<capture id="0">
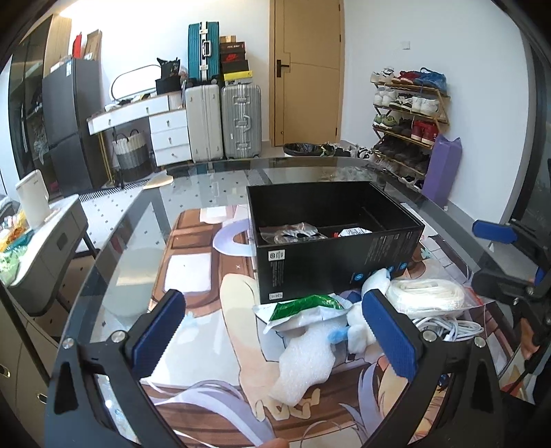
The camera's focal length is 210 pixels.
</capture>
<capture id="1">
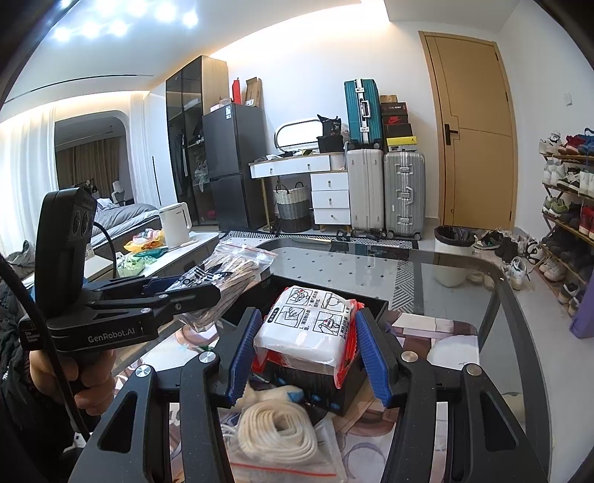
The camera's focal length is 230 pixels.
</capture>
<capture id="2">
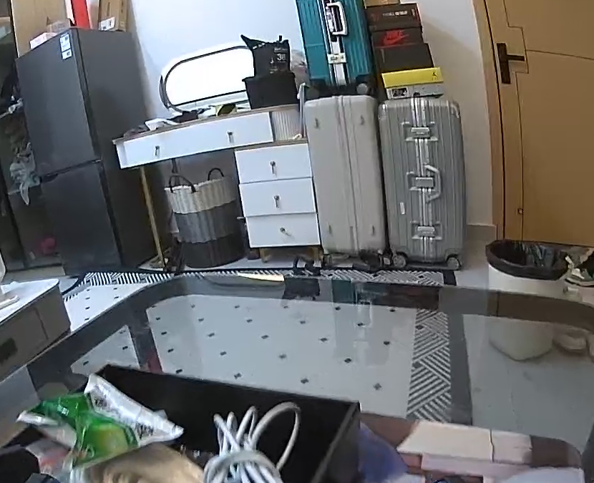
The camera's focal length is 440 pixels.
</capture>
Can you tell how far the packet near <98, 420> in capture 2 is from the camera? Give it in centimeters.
19.6

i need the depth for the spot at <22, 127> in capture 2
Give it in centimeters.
230.9

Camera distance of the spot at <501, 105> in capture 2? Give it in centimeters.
201.9

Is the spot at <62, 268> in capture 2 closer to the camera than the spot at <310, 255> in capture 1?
Nope.

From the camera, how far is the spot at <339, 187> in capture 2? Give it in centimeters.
189.5

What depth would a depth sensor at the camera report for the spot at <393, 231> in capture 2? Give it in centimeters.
188.9

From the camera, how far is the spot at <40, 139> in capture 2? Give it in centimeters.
220.3

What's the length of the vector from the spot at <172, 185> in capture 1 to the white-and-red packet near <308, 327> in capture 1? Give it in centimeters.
340.0

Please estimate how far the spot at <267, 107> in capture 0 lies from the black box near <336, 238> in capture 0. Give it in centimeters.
234.0

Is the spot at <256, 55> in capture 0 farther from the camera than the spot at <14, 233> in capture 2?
Nope.

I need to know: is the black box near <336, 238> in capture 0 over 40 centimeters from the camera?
Nope.

